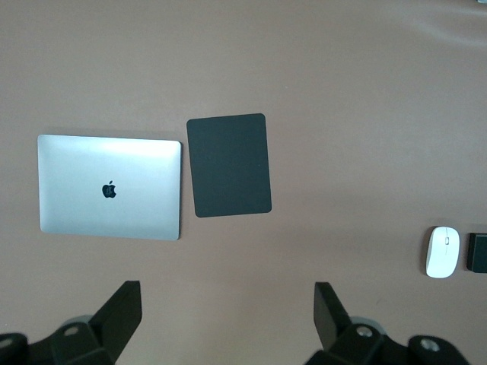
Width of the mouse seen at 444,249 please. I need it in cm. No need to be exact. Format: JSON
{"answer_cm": 6}
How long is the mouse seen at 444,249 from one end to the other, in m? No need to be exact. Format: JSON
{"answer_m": 0.11}
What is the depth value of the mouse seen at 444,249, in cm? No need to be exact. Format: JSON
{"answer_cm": 61}
